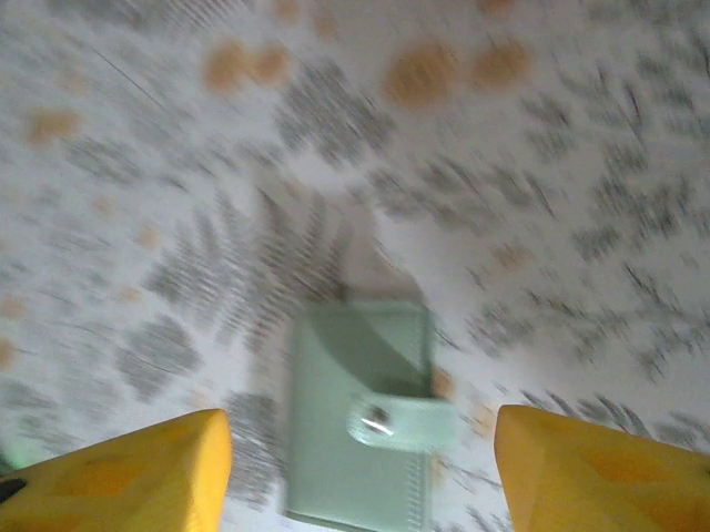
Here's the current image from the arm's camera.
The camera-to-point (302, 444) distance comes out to 21.0 cm.
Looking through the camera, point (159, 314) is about 28.9 cm away.
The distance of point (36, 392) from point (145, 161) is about 20.0 cm.
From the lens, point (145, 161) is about 31.9 cm away.
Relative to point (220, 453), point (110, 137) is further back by 25.4 cm.
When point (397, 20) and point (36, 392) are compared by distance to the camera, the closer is point (397, 20).
